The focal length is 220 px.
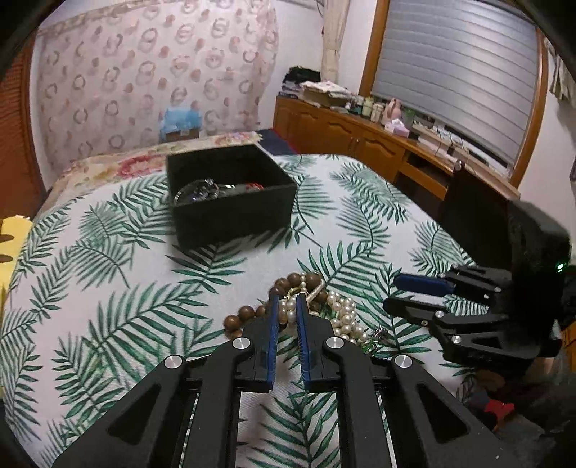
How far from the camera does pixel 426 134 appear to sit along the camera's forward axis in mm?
1240

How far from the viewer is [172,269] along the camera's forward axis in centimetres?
19.0

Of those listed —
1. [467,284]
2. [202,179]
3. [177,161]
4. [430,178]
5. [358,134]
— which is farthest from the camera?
[358,134]

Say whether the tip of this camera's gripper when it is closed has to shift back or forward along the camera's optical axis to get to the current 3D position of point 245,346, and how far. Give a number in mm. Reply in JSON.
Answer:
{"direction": "back", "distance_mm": 54}

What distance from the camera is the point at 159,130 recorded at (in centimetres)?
155.1

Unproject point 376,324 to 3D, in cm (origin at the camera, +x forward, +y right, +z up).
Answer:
(18.2, 8.1, -7.3)

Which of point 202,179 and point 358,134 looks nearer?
point 202,179

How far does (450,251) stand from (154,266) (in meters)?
0.402

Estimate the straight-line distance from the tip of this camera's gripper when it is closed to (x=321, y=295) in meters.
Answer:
0.054

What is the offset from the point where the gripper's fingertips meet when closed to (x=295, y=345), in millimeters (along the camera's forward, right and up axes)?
(30, 6, -43)

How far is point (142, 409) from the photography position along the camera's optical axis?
0.144 ft

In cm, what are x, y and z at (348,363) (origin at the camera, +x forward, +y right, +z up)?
(6.7, 2.1, -4.1)

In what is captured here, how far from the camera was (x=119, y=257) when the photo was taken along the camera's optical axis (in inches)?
7.26

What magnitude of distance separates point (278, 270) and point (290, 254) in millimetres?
26

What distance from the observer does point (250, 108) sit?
1.853 meters

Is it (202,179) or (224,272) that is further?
(202,179)

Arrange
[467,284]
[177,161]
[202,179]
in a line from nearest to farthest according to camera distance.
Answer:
[467,284] → [177,161] → [202,179]

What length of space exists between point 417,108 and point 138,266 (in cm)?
192.2

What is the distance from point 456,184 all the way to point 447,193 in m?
0.063

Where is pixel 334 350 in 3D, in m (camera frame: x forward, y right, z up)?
(0.075, 0.017, -0.039)

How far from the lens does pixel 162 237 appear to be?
216mm

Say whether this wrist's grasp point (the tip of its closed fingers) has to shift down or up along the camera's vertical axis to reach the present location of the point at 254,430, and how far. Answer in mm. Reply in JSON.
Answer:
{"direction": "down", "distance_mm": 87}

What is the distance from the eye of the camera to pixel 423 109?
122.7 cm

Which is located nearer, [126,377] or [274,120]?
[126,377]

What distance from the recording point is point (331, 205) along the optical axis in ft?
1.016

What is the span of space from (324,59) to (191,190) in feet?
7.195

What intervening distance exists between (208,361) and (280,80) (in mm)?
2453
